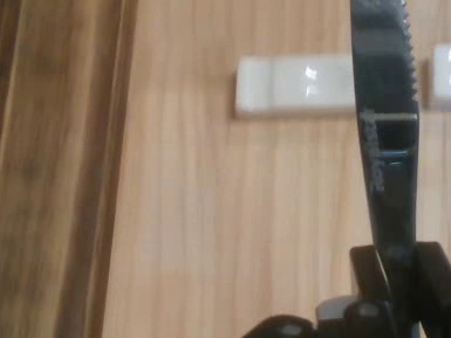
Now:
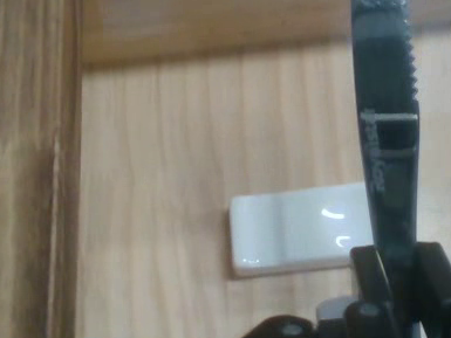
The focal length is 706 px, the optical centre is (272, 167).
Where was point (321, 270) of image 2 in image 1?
[299, 118]
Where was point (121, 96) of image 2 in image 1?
out of view
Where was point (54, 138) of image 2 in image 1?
out of view
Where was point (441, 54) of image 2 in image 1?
out of view
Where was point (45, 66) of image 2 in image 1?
out of view
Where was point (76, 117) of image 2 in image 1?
out of view
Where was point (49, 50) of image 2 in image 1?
out of view
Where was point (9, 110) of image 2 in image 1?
out of view
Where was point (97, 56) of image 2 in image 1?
out of view
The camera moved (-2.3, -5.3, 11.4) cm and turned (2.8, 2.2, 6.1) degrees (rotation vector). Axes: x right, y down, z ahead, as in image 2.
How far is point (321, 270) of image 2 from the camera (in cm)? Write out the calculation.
Same point in image 1: (299, 118)
Lens distortion: small
With the camera's turn undone = (299, 118) rotated by (-2.8, -2.2, -6.1) degrees = (268, 151)
Parallax in y = 151 - 270 = -119 px
Pixels from centre = 151 - 167 = -16 px
Depth = (focal length * move down - pixels from centre * move ahead) / parallax = (706 * (-5.3) - (-16) * 11.4) / (-119) = (-3741.8 - (-182.4)) / (-119) = -3559.4 / (-119) = 29.9 cm
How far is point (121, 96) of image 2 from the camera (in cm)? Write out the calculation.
Same point in image 1: out of view, so can't triangulate
Depth ~ 33.5 cm
